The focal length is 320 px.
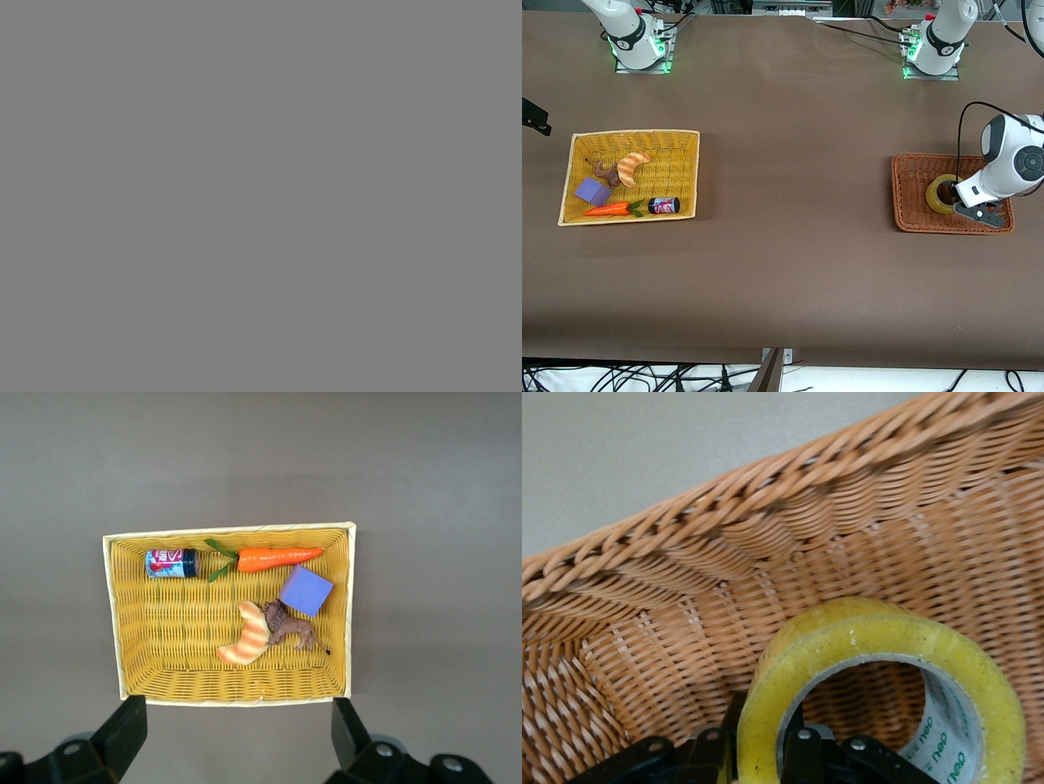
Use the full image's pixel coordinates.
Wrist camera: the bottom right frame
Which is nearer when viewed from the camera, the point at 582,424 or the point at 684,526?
the point at 684,526

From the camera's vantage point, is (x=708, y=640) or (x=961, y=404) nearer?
(x=961, y=404)

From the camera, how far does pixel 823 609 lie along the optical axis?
0.143m

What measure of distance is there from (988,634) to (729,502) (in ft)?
0.508

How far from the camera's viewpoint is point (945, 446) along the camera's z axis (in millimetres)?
115

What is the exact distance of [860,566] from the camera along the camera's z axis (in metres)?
0.165

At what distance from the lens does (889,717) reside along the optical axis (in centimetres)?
18.3

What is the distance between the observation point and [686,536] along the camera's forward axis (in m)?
0.113

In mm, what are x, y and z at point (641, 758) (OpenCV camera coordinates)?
(-47, 55, 103)

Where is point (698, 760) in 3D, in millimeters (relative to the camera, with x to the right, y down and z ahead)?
(-28, 54, 100)

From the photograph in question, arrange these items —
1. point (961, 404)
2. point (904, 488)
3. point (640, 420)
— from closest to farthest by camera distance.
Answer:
point (961, 404) → point (904, 488) → point (640, 420)

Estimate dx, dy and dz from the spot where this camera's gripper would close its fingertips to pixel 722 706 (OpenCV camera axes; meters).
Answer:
(-0.027, 0.005, 0.020)

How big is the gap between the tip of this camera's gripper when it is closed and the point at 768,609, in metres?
0.053

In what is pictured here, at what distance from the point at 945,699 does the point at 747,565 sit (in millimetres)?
111

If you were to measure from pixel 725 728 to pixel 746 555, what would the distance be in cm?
7.5

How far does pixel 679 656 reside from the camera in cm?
17.8

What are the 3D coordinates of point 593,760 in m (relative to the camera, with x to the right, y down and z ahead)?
(-0.106, 0.093, 0.172)

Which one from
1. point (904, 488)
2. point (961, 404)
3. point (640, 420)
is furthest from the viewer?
point (640, 420)

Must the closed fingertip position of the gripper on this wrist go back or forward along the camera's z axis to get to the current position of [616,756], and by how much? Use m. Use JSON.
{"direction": "back", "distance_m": 0.060}

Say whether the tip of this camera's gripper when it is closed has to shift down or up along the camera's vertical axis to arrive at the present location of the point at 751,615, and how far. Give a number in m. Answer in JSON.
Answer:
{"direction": "up", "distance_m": 0.049}

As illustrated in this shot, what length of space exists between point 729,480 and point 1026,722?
0.210 meters

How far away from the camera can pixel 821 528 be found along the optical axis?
14.7cm

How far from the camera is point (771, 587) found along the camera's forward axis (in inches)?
6.63

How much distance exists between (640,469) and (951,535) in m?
0.164

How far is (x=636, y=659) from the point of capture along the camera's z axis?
0.179 meters

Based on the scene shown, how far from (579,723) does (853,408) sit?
219 mm

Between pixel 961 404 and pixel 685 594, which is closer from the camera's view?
pixel 961 404
